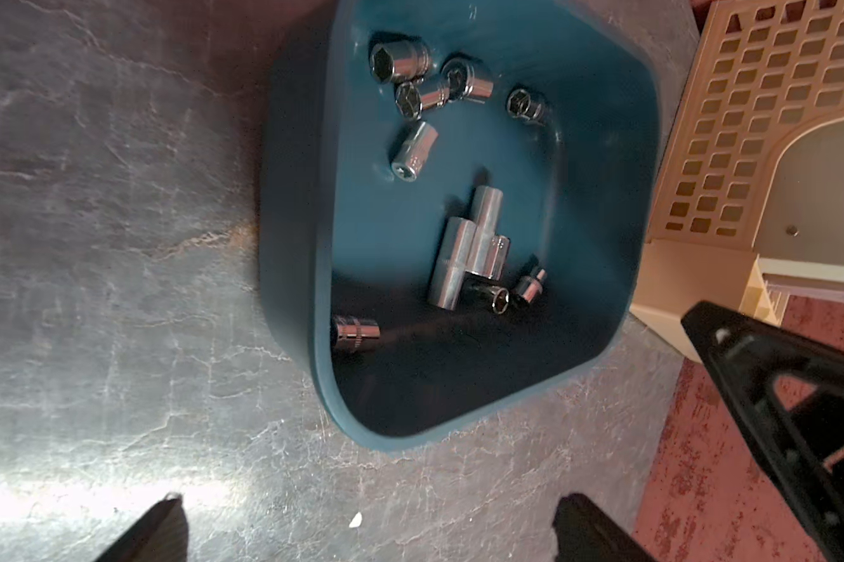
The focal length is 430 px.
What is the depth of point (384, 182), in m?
0.211
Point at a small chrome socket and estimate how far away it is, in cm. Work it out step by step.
Pixel: (402, 60)
Edge pixels: (370, 65), (431, 57)
Span in pixels = √((431 − 370)² + (65 − 57)²) = 62 px
Actual span ≈ 2.8 cm
Distance from the camera = focal length × actual span ÷ span in pixels = 430 × 2.8 ÷ 62 = 19.4 cm
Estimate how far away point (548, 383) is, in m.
0.223
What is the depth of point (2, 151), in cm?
12.2
